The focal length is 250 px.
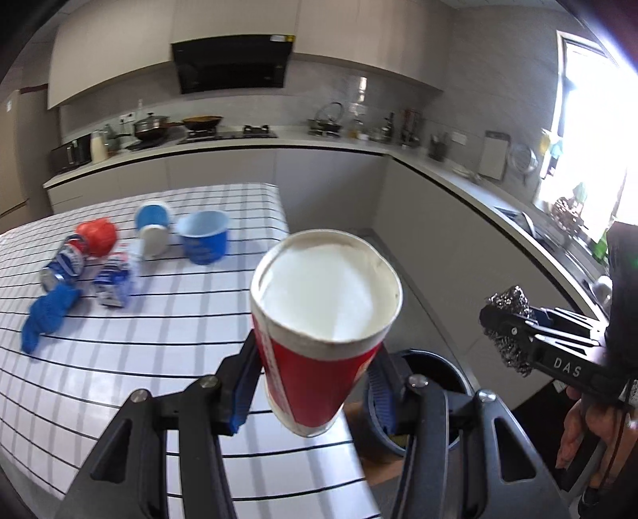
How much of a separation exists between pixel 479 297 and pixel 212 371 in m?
1.221

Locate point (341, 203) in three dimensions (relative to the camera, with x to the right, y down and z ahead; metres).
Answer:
(0.231, -0.546, 1.838)

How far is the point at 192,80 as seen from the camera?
125.7cm

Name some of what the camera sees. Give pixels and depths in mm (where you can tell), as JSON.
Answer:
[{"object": "blue cloth", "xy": [43, 315]}, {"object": "red paper cup", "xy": [319, 319], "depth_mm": 71}, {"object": "blue tub", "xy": [203, 236], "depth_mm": 289}, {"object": "red crumpled bag", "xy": [97, 236]}, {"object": "foil packet", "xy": [113, 286], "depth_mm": 218}, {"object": "table", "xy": [159, 319], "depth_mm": 237}]

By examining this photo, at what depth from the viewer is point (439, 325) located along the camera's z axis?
4.348 feet

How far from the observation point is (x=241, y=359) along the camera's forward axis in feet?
0.291

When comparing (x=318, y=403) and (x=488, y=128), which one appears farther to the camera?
(x=488, y=128)

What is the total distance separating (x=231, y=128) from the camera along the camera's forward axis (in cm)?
166.4

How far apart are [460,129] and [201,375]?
84.33 inches

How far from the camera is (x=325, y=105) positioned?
171.8cm

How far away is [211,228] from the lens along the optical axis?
0.343 metres

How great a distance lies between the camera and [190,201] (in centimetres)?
48.0

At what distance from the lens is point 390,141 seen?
1.852m

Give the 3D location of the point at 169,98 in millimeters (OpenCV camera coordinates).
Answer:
(-1162, -1432, 1357)

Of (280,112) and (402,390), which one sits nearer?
(402,390)

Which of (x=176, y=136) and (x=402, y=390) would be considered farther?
(x=176, y=136)

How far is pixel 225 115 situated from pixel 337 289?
2.128m

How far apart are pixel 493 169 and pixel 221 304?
5.904 ft
